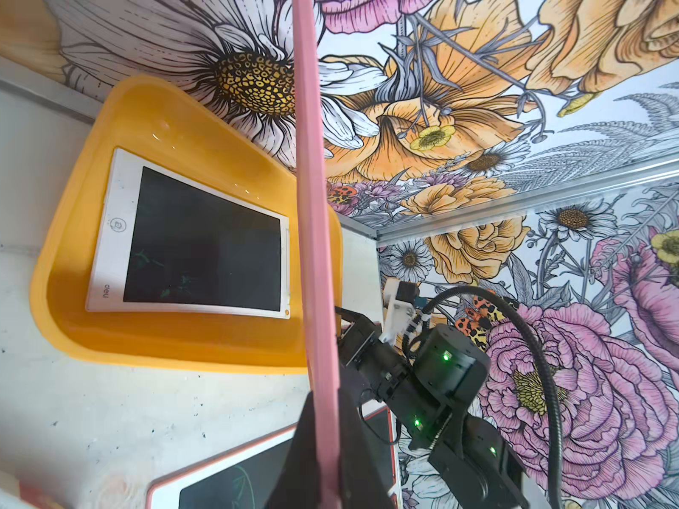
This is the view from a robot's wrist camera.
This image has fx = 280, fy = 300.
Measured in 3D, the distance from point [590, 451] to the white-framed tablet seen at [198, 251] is seventy-seven centimetres.
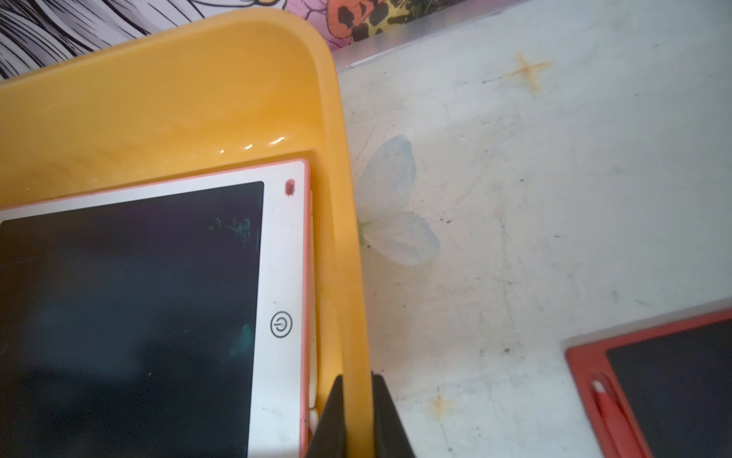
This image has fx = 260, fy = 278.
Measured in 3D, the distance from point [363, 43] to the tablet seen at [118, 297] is twenty-four centimetres.
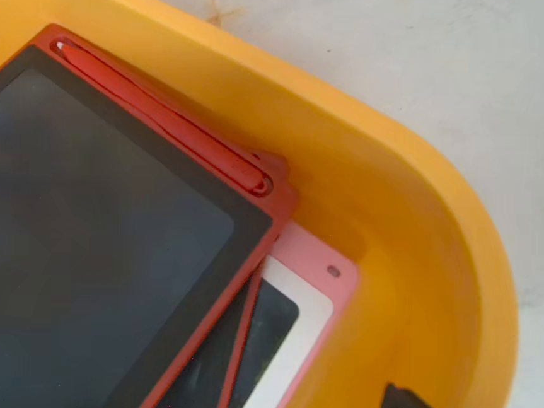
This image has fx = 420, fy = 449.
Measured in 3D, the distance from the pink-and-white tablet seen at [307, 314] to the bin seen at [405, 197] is six centimetres.
